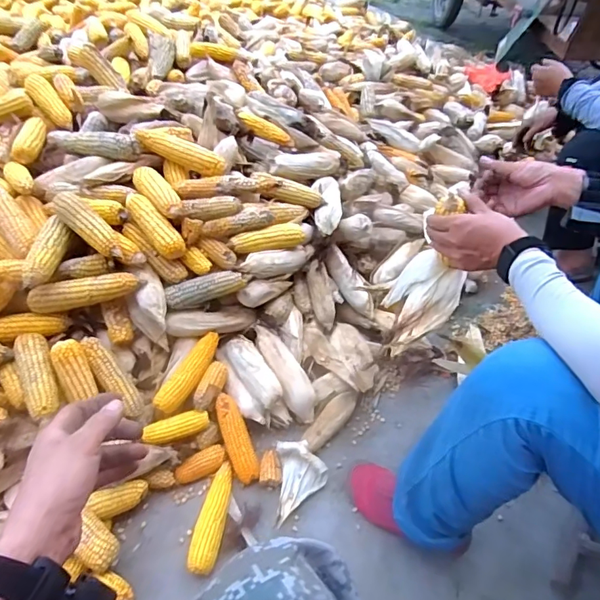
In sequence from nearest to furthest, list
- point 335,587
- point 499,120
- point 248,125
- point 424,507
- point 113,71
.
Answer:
point 335,587 < point 424,507 < point 248,125 < point 113,71 < point 499,120

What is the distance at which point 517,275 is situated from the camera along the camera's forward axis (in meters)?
0.549

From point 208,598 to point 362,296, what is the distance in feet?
2.620

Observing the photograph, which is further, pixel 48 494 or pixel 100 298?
pixel 100 298

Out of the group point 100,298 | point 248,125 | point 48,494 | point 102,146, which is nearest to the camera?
point 48,494

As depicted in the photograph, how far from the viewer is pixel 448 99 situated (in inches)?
69.44

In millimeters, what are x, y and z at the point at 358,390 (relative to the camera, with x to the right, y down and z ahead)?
(122, 189, 961)

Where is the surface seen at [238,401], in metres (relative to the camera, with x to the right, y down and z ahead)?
(-0.120, 0.198, 0.896)

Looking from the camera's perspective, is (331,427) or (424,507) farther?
(331,427)

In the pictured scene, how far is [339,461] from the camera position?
0.893 m

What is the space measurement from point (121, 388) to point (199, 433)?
0.555 feet

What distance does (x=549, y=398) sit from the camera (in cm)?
47.9

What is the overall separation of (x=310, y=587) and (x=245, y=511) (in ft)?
1.682

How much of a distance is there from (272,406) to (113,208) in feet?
1.623

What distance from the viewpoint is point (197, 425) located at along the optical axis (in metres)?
0.875

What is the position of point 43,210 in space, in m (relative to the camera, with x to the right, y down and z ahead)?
(-0.529, -0.185, 0.947)

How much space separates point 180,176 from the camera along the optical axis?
3.386ft

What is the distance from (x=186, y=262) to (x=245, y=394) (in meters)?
0.286

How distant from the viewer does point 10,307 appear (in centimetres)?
85.6

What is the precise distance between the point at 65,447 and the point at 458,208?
0.543 metres

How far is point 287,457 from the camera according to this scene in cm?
88.4

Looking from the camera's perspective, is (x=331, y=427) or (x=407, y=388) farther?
(x=407, y=388)

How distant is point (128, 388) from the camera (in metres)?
0.850
